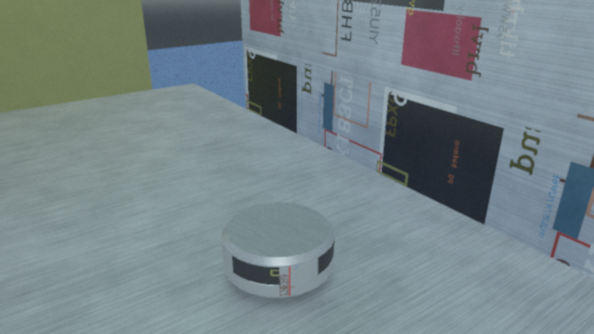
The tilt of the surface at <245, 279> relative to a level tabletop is 90°.
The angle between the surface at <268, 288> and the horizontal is 90°.
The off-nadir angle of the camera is 66°.
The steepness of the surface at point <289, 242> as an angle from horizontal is 0°.
